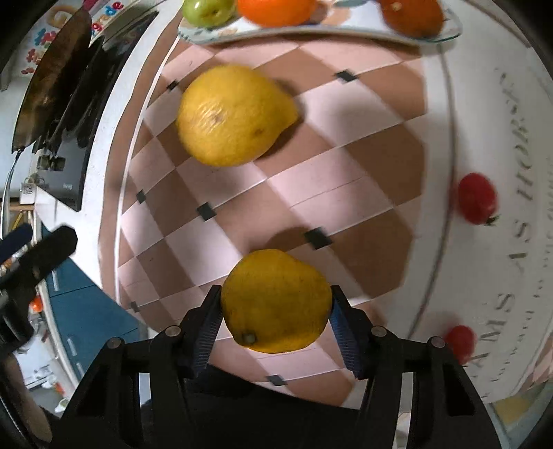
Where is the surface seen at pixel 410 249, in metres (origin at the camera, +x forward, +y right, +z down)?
(0.117, 0.087, 0.009)

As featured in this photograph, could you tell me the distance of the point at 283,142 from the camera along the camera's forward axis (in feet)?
0.446

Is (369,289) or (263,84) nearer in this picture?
(263,84)

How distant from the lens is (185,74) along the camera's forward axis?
159mm

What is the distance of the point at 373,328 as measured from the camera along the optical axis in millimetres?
71

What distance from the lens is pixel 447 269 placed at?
4.27 inches

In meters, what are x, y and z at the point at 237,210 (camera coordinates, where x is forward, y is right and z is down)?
(0.148, -0.026, -0.017)

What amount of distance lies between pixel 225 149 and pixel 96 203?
0.241 meters

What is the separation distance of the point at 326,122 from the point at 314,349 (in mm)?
160

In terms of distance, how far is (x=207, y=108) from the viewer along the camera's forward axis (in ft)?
0.298

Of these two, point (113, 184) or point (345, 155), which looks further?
point (113, 184)

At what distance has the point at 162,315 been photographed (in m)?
0.180

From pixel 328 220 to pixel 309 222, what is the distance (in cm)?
1.2

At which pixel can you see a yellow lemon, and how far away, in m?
(275, 301), 0.090 m

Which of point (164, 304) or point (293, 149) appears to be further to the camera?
point (164, 304)

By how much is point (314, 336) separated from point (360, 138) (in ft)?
0.398

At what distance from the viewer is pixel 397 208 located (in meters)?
0.118

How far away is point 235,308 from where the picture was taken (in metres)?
0.092
